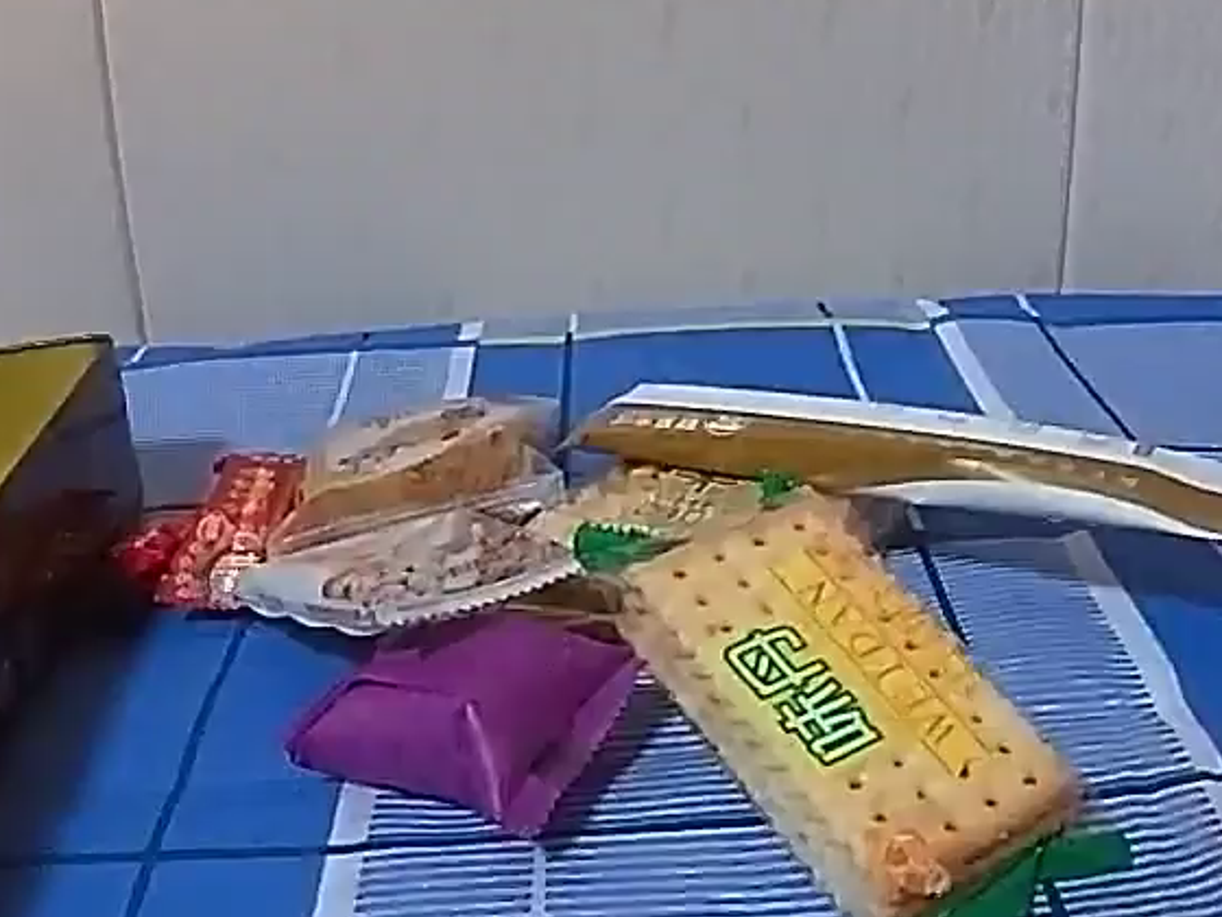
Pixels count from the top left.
If this photo were flipped left-to-right, would the cracker pack appear to the left or right of the purple packet at 468,721?
a) left
b) right
a) left
Wedging a spacer between the purple packet at 468,721 and the cracker pack, should it be placed just right or left of the cracker pack in the image?
a) left
b) right
a) left
